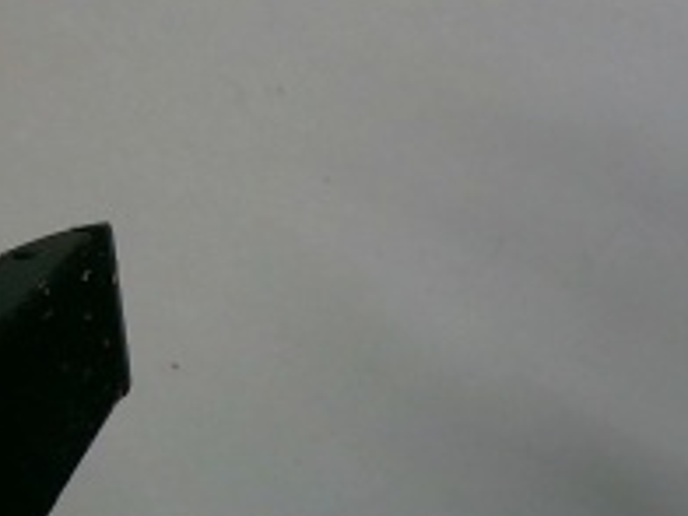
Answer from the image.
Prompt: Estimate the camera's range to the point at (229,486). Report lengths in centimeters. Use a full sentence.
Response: Looking through the camera, the point at (229,486) is about 14 cm away.

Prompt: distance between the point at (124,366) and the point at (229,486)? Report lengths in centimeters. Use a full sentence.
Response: A straight line from the point at (124,366) to the point at (229,486) would be 5 cm long.

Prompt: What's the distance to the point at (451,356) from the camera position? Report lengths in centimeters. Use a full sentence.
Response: The point at (451,356) appears at a camera distance of 14 cm.

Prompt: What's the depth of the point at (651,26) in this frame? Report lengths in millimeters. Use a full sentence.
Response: The estimated depth of the point at (651,26) from the camera is 186 mm.

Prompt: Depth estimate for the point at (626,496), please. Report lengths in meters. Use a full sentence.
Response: The camera is separated from the point at (626,496) by 0.13 m.

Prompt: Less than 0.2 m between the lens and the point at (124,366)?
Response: yes

